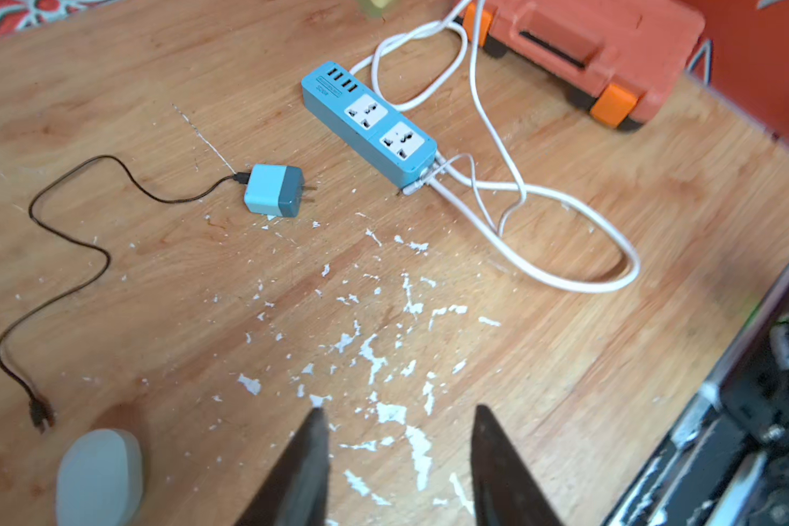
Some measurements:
Question: Suppose a light puff of air blows the charger slightly toward the camera's right. Do the charger and the pod end up further apart or closer together?
Answer: further apart

Question: If the arm must stay on the far side of the charger from the pod, which side of the charger should it be on, right or left?
Answer: right

